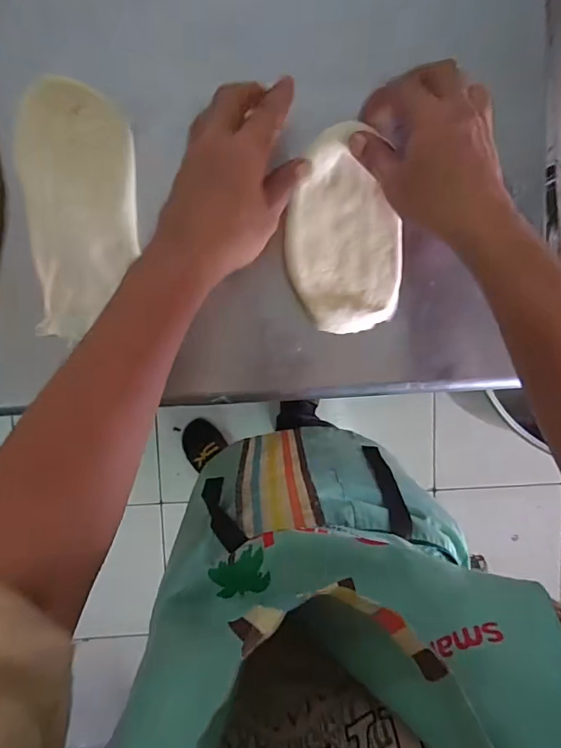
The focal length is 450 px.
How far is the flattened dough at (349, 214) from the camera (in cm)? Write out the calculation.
Endpoints: (345, 121), (345, 334)
Actual span ≈ 17.5 cm
Span in pixels = 334 - 121 = 213 px
Distance from the camera = focal length * actual span / span in pixels = 450 * 17.5 / 213 = 37.0 cm
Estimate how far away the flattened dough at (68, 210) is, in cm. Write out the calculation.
Endpoints: (43, 78), (75, 344)
Actual span ≈ 21.1 cm
Span in pixels = sqrt((75 - 43)^2 + (344 - 78)^2) = 268 px
Distance from the camera = focal length * actual span / span in pixels = 450 * 21.1 / 268 = 35.4 cm
